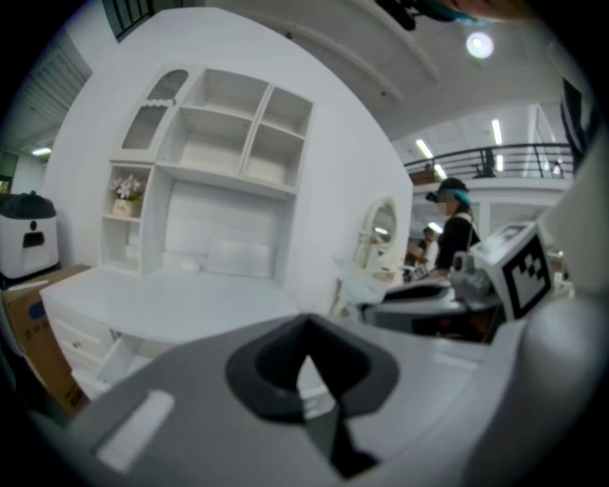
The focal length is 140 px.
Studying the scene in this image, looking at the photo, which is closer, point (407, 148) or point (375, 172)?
point (375, 172)

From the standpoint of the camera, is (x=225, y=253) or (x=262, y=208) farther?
(x=262, y=208)

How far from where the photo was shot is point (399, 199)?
1.50 meters

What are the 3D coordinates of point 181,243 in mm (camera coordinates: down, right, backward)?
(-2, -693, -659)

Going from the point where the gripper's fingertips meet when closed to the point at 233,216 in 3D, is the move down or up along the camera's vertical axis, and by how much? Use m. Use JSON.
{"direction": "up", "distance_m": 0.211}

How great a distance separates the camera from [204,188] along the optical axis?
68.6 cm

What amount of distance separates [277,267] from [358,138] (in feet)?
4.38

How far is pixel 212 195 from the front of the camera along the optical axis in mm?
713

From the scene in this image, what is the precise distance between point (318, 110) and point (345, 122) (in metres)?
0.29

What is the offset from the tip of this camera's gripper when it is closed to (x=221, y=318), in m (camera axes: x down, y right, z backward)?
(0.179, -0.267, -0.268)

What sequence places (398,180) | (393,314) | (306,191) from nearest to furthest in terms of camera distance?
1. (393,314)
2. (306,191)
3. (398,180)

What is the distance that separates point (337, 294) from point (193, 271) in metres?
1.09

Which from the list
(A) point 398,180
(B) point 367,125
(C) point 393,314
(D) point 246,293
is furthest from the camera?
(A) point 398,180

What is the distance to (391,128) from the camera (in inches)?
136.09

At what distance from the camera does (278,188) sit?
25.52 inches

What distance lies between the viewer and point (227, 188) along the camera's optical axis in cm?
74.1

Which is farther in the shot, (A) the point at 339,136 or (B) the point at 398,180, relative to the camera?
(B) the point at 398,180

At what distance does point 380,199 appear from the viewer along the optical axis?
125.9 cm

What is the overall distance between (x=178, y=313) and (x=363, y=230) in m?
1.32

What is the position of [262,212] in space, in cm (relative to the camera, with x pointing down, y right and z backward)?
(-18.9, -26.2, -84.9)

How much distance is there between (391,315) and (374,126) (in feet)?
6.12

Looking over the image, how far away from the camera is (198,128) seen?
1.881 feet

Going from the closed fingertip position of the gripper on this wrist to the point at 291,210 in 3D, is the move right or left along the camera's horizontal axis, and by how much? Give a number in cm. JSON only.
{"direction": "left", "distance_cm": 7.7}

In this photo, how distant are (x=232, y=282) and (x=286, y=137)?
0.81m

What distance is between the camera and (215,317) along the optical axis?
0.37 metres

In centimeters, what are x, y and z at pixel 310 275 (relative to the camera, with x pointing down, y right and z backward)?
(24.0, 4.3, -105.7)

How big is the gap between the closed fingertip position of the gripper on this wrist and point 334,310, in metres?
1.21
